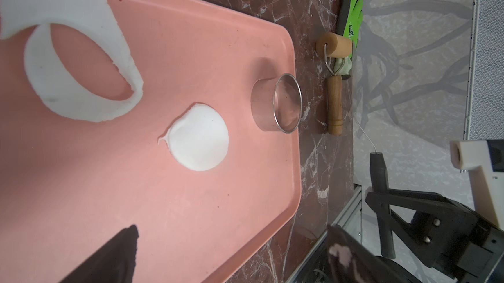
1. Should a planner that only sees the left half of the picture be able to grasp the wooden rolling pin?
no
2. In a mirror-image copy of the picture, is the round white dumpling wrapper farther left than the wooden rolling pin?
no
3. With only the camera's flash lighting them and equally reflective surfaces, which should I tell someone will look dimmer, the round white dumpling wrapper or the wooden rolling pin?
the wooden rolling pin
